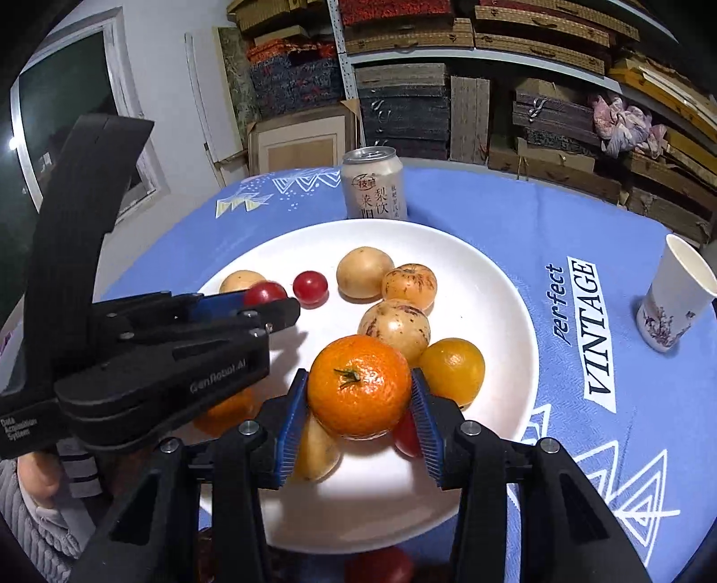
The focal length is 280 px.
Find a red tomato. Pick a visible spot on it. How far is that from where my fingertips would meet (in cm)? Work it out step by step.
Where the fingertips would meet: at (362, 382), depth: about 12.9 cm
Red tomato: at (309, 286), depth: about 20.6 cm
Forward = object depth - fingertip depth = 20.6 - 12.9 = 7.7 cm
Right of the fingertips: about -3.9 cm
Down from the fingertips: about -5.1 cm
Distance = sqrt(forward^2 + right^2 + down^2) = sqrt(7.7^2 + (-3.9)^2 + (-5.1)^2) = 10.0 cm
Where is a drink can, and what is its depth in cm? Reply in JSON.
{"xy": [372, 172], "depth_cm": 23.3}
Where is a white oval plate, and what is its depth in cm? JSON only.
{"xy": [379, 498], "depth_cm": 11.1}
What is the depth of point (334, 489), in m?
0.12
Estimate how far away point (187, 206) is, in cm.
110.8
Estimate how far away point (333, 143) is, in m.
1.06
